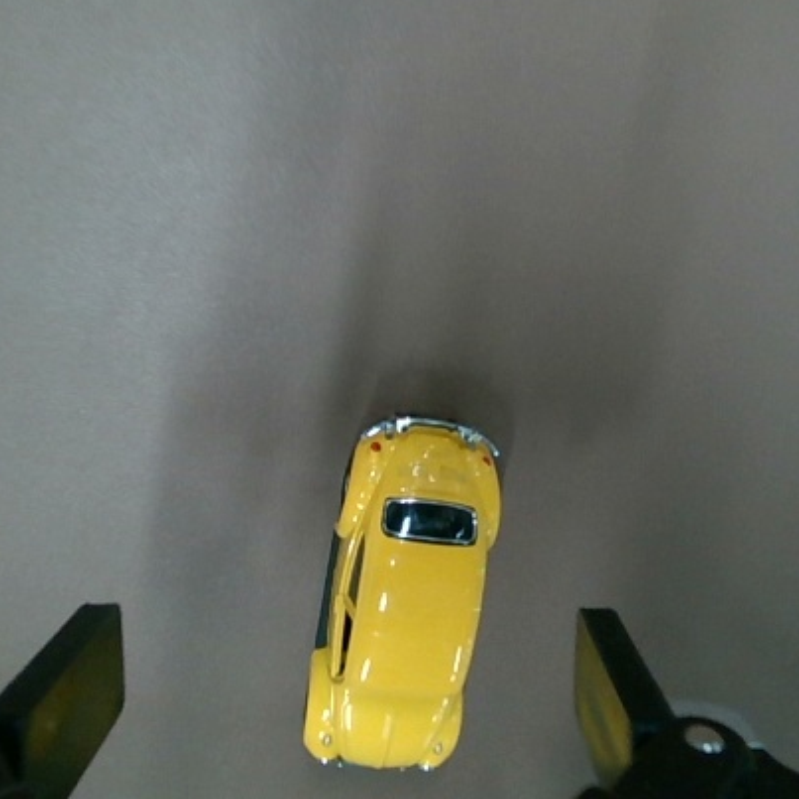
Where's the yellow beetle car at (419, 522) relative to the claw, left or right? right
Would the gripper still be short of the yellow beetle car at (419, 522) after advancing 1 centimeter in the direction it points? Yes.
